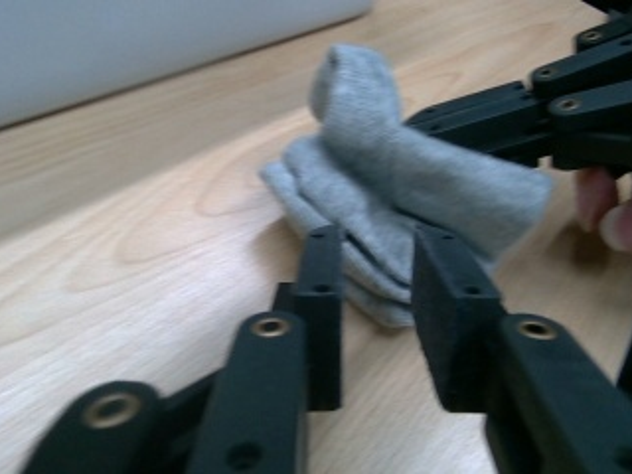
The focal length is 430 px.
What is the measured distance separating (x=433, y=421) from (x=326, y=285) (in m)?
0.070

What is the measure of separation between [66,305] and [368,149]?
9.4cm

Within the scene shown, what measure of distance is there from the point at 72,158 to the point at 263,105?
78 mm

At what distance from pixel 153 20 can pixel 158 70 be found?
2.2cm

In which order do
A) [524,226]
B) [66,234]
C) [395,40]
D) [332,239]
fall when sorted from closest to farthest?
[332,239]
[524,226]
[66,234]
[395,40]

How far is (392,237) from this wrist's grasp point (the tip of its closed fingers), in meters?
0.016

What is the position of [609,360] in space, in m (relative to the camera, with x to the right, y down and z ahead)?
(0.102, 0.043, 0.142)

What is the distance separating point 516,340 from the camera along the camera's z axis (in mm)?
63

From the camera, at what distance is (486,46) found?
26.8 centimetres

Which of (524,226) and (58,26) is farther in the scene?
(58,26)

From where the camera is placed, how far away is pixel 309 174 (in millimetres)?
120

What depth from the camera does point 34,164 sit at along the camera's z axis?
0.146 metres

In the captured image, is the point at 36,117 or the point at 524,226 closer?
the point at 524,226

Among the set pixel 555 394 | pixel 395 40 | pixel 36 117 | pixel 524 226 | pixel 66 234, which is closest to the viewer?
pixel 555 394

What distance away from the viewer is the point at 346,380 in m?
0.122

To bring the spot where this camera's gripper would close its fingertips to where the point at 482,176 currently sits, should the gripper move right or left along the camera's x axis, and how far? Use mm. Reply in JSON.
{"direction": "right", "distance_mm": 29}

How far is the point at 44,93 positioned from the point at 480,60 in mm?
228

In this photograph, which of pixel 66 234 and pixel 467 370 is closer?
pixel 467 370

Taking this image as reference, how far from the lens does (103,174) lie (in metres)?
0.149

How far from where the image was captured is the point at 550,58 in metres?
0.278

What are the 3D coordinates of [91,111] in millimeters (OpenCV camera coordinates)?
(-84, -47, 166)

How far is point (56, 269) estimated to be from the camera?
0.126 metres

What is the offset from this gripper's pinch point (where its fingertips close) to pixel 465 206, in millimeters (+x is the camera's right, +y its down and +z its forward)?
(26, -16, 3)

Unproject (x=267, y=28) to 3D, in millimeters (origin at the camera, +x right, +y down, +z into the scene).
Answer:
(-23, -98, 204)

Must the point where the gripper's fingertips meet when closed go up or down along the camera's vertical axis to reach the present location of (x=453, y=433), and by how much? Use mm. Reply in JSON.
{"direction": "down", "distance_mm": 47}

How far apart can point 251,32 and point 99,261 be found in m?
0.127

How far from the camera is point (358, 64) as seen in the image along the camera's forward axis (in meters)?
0.124
